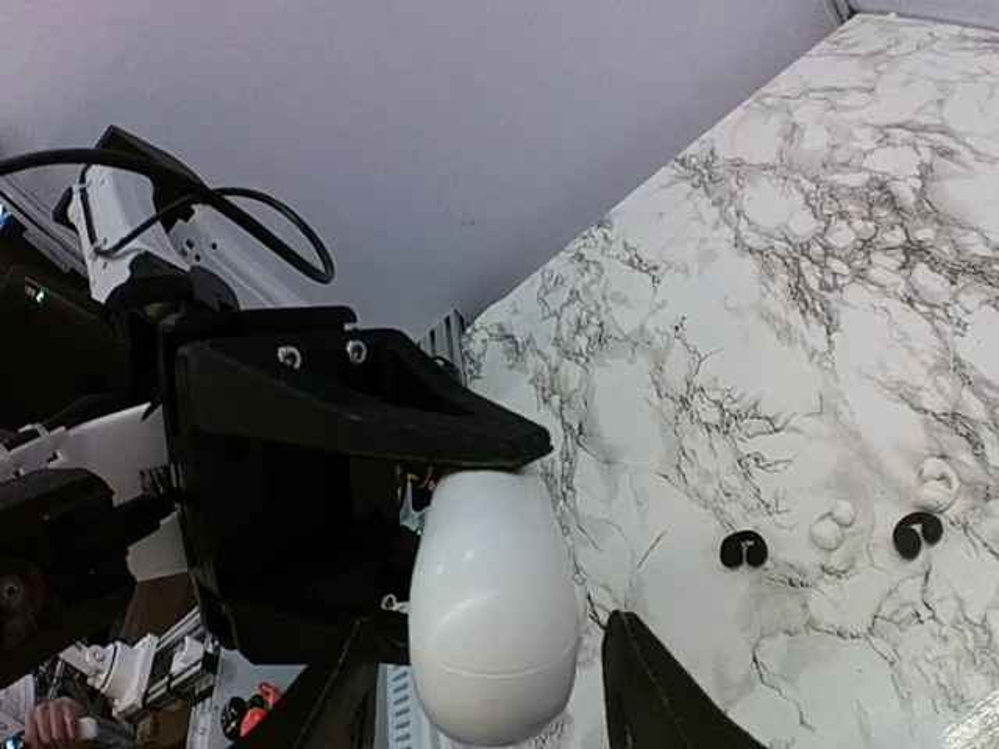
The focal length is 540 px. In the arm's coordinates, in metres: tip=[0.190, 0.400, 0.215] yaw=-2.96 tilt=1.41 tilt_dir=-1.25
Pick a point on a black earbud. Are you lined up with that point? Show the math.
Black earbud: pixel (743, 546)
Where the gripper would land if it went straight down: (770, 736)
Error right in the image ≈ 0.016 m, ignoring height (the point only appears left of the landing spot because of the viewpoint)
Error up in the image ≈ 0.104 m
Image right, in the arm's axes = (cos(yaw), sin(yaw)) = (cos(-2.96), sin(-2.96)) = (-0.984, -0.181)
Image up, in the arm's axes = (-sin(yaw), cos(yaw)) = (0.181, -0.984)
Move = error right × image right + error up × image up = 0.016 × (-0.984, -0.181) + 0.104 × (0.181, -0.984) = (0.003, -0.105) m
Target = tip + move = (0.190, 0.400) + (0.003, -0.105) = (0.193, 0.295) m
Length of the move = √(0.003² + (-0.105)²) = 0.105 m
Lined up (within 0.02 m)? 0.105 ≥ 0.02, so no
